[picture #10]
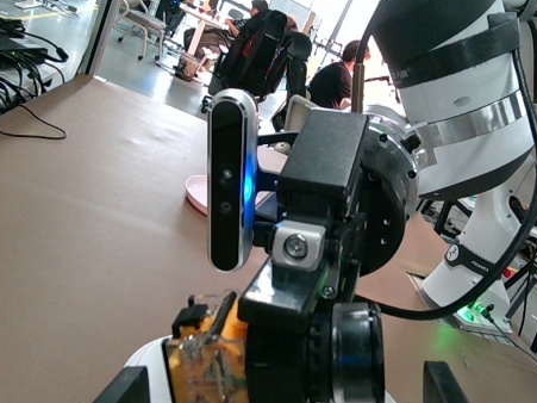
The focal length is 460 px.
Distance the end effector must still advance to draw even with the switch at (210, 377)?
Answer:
Around 1.0cm.
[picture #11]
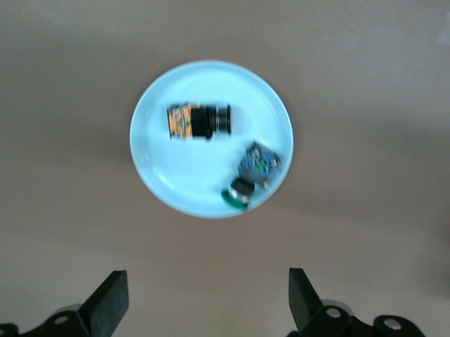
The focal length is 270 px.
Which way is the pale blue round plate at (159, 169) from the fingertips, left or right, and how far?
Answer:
Left 7.5cm.
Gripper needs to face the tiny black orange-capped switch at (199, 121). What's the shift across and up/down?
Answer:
Left 1.9cm, then up 10.3cm.
